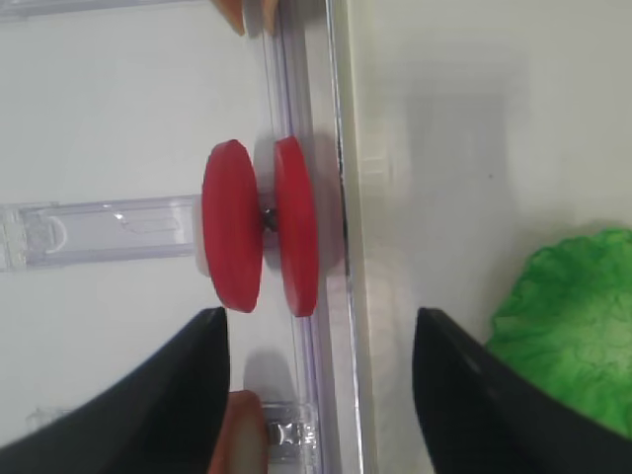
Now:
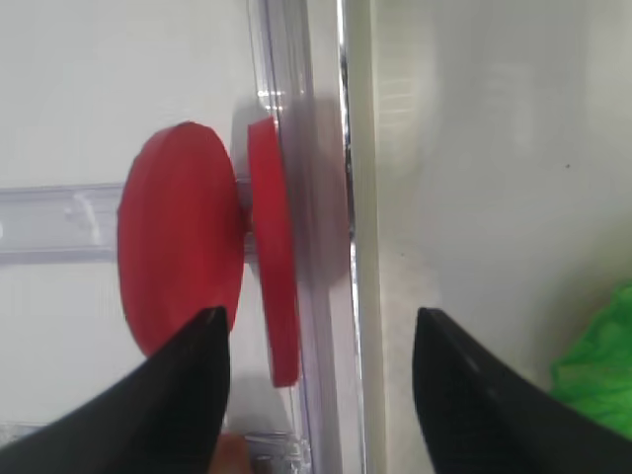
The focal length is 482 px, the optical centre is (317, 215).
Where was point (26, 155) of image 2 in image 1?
[93, 178]
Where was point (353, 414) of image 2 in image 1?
[346, 378]
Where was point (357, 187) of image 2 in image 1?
[346, 194]
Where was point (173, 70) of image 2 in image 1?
[212, 114]
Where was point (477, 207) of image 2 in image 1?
[432, 207]
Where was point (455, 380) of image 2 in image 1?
on the gripper
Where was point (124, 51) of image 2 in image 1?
[176, 101]
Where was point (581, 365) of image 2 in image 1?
[511, 316]
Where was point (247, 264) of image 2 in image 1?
[264, 257]
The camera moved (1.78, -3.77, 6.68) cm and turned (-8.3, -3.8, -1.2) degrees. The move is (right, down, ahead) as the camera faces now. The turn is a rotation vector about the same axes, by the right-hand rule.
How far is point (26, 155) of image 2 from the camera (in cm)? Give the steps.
In image 1: (93, 178)
Lens distortion: small
With the camera's turn undone = (93, 178) rotated by (8.3, 3.8, 1.2) degrees = (128, 104)
Disparity in x = 128 - 26 = 102 px
Pixels from centre = 128 - 317 = -189 px
Depth = (focal length * move right - pixels from centre * move ahead) / disparity = (482 * 1.78 - (-189) * 6.68) / 102 = (857.96 - (-1262.52)) / 102 = 2120.48 / 102 = 20.8 cm
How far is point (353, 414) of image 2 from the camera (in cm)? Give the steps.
In image 1: (346, 378)
Lens distortion: small
With the camera's turn undone = (346, 378) rotated by (8.3, 3.8, 1.2) degrees = (374, 305)
Disparity in y = 305 - 414 = -109 px
Pixels from centre = 305 - 215 = 90 px
Depth = (focal length * move down - pixels from centre * move ahead) / disparity = (482 * (-3.77) - 90 * 6.68) / (-109) = (-1817.14 - 601.2) / (-109) = -2418.34 / (-109) = 22.2 cm
